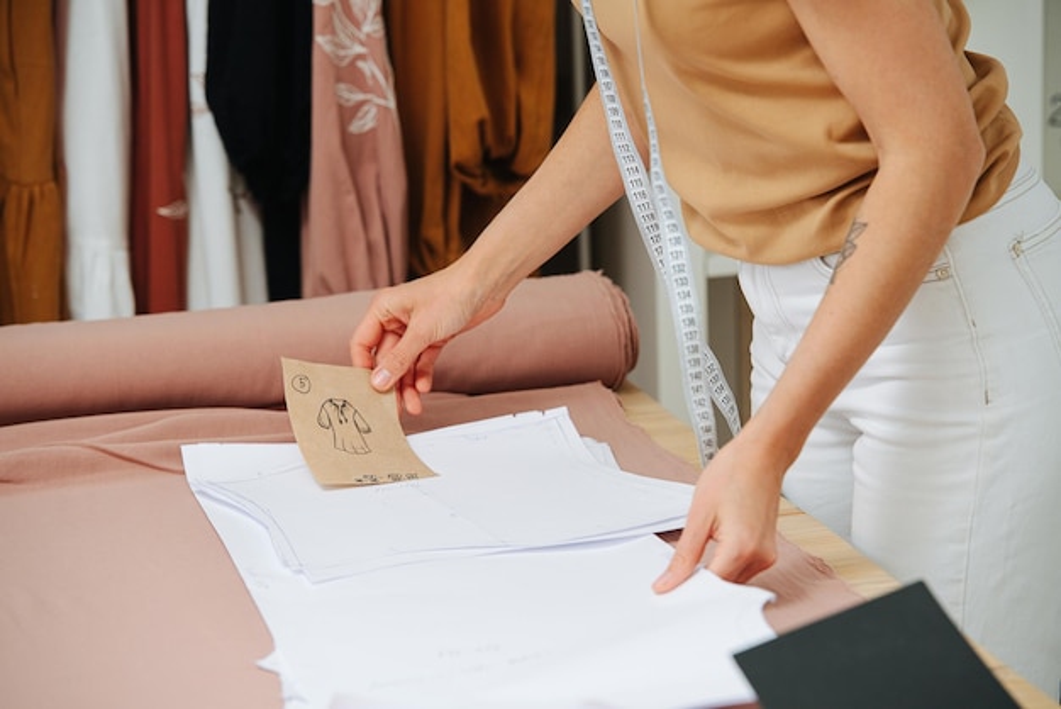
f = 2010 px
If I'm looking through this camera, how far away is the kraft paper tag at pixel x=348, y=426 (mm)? Approximately 1829 mm.
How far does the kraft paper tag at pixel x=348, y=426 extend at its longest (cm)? 16.0 cm.
